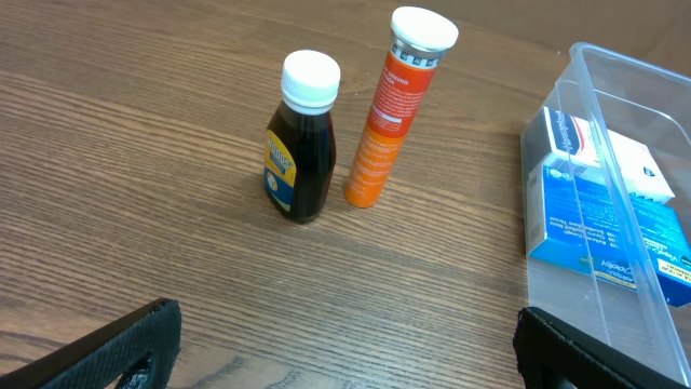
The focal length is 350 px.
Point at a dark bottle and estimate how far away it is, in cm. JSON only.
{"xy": [300, 146], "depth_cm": 19.9}
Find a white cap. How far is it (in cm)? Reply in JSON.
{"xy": [310, 80], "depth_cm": 17.2}
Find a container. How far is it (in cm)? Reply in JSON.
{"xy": [615, 91], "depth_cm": 32.4}
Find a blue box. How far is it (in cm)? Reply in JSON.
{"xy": [557, 246], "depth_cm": 25.2}
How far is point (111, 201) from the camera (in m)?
0.23
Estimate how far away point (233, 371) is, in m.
0.19
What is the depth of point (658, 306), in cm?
15.5
